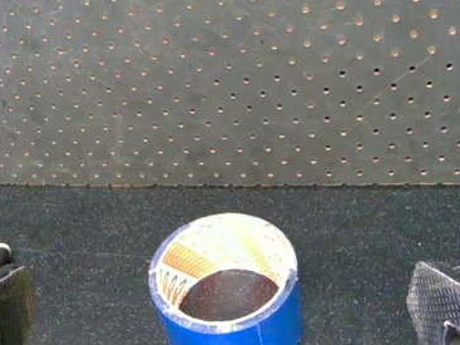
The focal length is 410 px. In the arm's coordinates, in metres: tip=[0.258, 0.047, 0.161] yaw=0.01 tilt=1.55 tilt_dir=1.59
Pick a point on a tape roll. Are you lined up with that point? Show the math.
Tape roll: pixel (226, 290)
Going straight down, the gripper lands: below the picture
Error right in the picture ≈ -0.024 m
Error up in the picture ≈ 0.128 m
Picture right, in the arm's axes = (cos(yaw), sin(yaw)) = (cos(0.01), sin(0.01)) = (1.000, 0.010)
Picture up, in the arm's axes = (-sin(yaw), cos(yaw)) = (-0.010, 1.000)
Move = error right · picture right + error up · picture up = -0.024 · (1.000, 0.010) + 0.128 · (-0.010, 1.000) = (-0.025, 0.128) m
Goal = tip + move = (0.258, 0.047) + (-0.025, 0.128) = (0.233, 0.175) m
Length of the move = √((-0.025)² + 0.128²) = 0.130 m
Lined up (within 0.02 m)? 0.130 ≥ 0.02, so no
